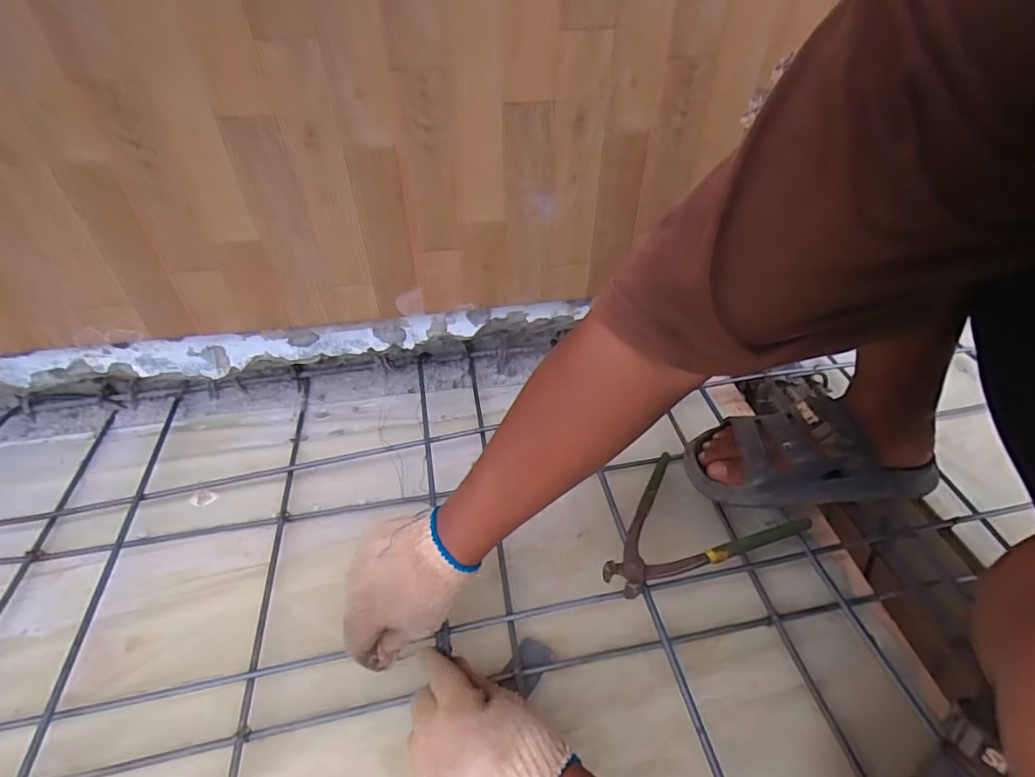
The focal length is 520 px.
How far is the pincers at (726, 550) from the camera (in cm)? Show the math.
Edges: (657, 460), (808, 530)
True size ≈ 16.8 cm
Size in the image = sqrt((808 - 657)^2 + (530 - 460)^2) = 166 px
Distance = focal length * true size / size in the image = 520 * 16.8 / 166 = 52.6 cm
